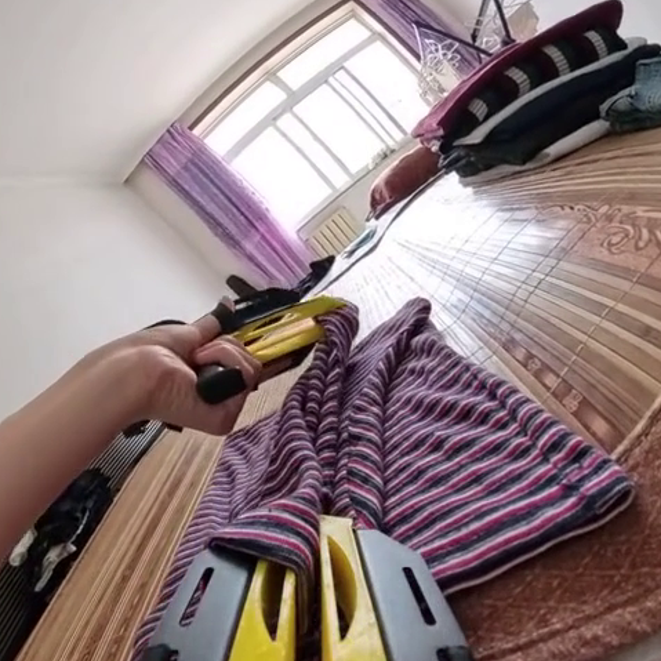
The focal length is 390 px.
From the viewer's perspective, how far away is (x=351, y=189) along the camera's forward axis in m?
6.341

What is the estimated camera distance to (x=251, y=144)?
20.920ft

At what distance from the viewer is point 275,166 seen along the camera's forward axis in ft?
21.176

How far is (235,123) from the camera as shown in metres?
6.284

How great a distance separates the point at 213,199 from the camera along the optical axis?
6.360m

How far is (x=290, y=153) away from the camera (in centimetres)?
640.2
